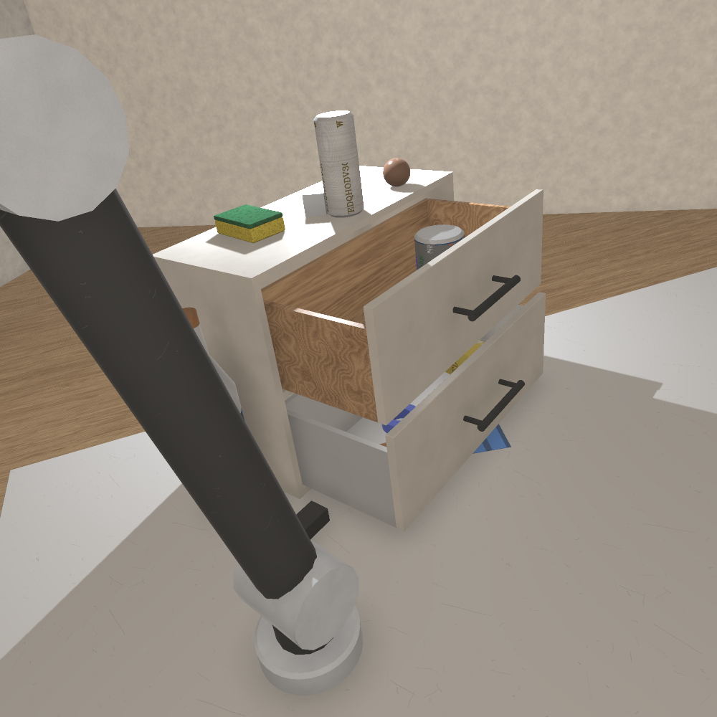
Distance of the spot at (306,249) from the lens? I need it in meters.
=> 0.791
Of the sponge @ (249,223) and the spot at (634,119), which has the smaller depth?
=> sponge @ (249,223)
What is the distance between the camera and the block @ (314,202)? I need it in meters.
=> 0.896
